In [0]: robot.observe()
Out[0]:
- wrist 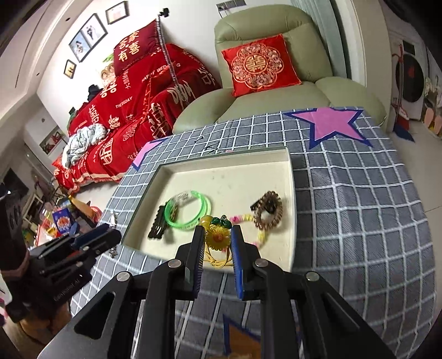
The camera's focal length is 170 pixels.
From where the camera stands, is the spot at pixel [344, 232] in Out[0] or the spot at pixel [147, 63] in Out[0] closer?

the spot at pixel [344, 232] in Out[0]

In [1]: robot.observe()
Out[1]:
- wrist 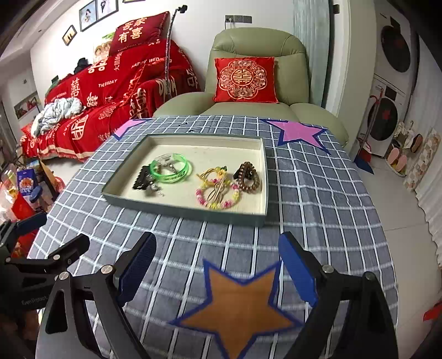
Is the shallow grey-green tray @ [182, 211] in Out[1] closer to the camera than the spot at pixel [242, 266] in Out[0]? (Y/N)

N

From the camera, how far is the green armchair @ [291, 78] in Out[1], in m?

around 0.924 m

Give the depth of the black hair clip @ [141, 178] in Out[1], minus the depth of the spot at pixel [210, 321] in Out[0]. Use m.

0.136 m

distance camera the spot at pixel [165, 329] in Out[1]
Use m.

around 0.148 m

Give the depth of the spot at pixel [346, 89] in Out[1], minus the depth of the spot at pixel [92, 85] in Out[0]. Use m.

-0.812 m

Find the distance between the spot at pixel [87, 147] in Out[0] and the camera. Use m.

around 1.613 m

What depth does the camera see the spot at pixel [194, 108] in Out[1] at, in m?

around 0.826 m

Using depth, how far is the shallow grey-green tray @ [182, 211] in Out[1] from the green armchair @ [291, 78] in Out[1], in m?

around 1.200 m

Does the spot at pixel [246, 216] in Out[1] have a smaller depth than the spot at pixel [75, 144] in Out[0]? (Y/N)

Y

